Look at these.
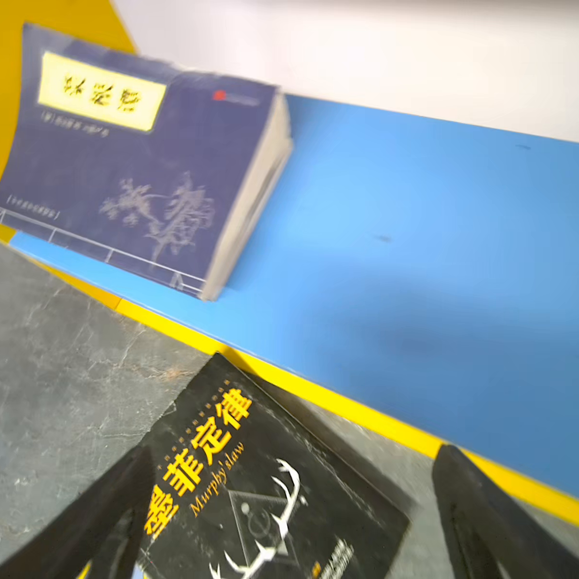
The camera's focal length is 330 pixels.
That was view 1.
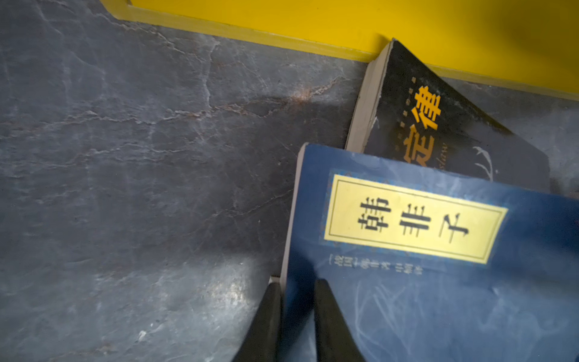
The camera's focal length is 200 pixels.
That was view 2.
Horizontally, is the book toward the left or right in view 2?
right

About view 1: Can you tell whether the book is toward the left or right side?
left

